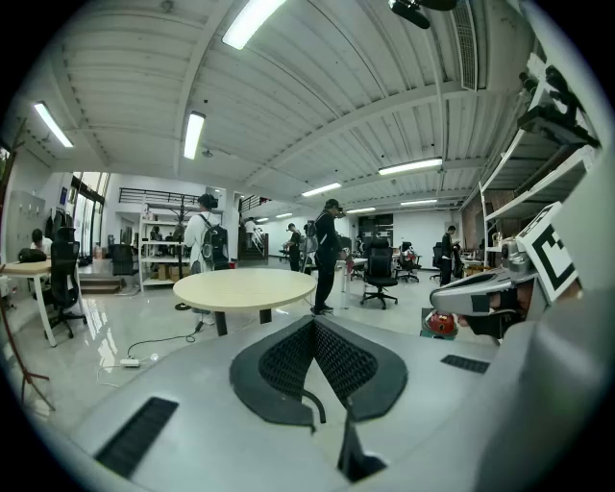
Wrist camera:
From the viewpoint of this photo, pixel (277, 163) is 2.82 m away.
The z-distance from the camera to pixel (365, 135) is 2.09 m.
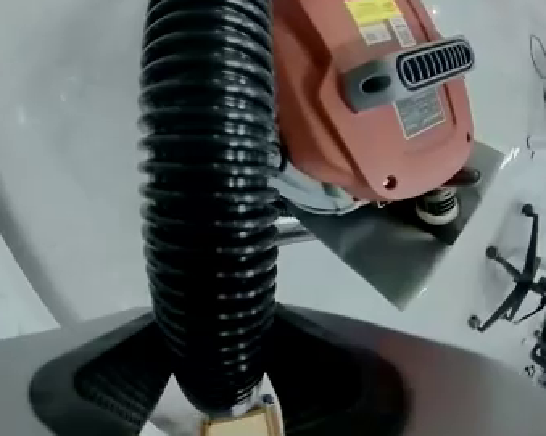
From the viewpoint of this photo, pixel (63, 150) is 0.47 m away.
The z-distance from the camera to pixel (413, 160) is 0.21 m.
